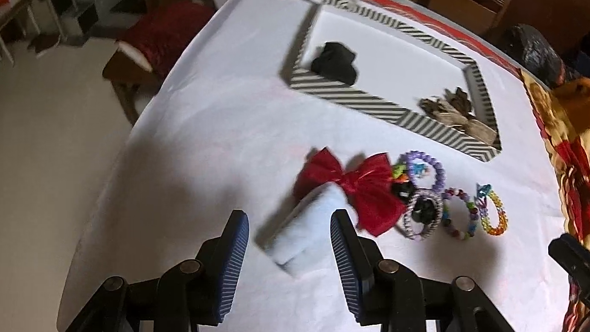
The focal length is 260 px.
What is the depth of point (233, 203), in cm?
24.6
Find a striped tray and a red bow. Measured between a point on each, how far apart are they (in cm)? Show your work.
Striped tray: pixel (305, 81), depth ≈ 31.0 cm
Red bow: pixel (364, 185), depth ≈ 24.9 cm
Offset across the image ≈ 13.0 cm
Depth offset = 31.0 − 24.9 = 6.1 cm
Distance = √(offset across the image² + depth offset²) = √(13.0² + 6.1²) = 14.4 cm
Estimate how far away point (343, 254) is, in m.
0.093
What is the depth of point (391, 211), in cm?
23.7
